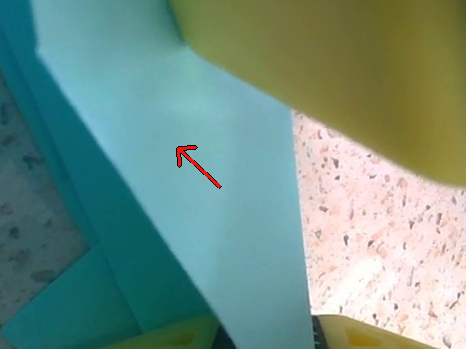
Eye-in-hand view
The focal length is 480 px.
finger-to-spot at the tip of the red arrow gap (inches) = 2.0
